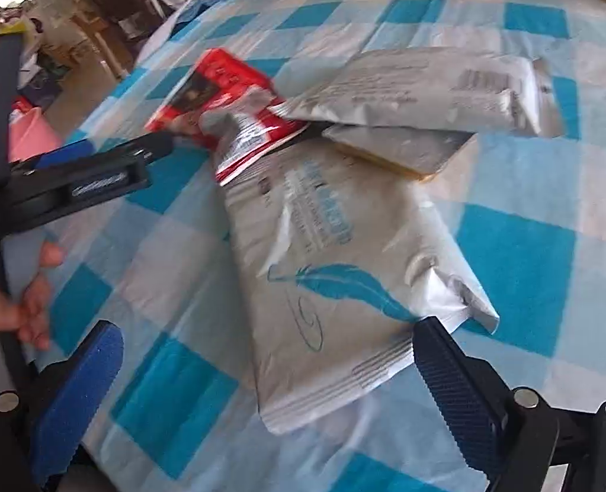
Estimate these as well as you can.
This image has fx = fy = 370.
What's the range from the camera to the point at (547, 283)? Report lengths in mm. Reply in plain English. I'd estimate 121 mm.
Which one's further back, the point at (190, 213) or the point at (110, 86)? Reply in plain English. The farther one is the point at (110, 86).
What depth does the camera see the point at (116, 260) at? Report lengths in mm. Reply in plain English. I'd estimate 215 mm.
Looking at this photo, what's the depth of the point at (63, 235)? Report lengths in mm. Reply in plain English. 260 mm.
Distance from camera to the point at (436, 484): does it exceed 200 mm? no
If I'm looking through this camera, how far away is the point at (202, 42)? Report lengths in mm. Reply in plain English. Roughly 378 mm.
